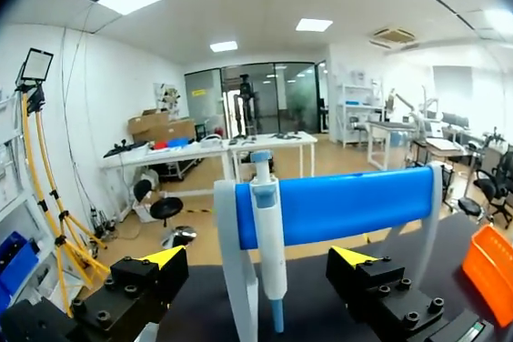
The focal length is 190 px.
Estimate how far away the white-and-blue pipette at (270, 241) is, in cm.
16.8
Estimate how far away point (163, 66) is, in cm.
367.2
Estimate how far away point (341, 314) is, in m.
0.27
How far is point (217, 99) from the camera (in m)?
5.36
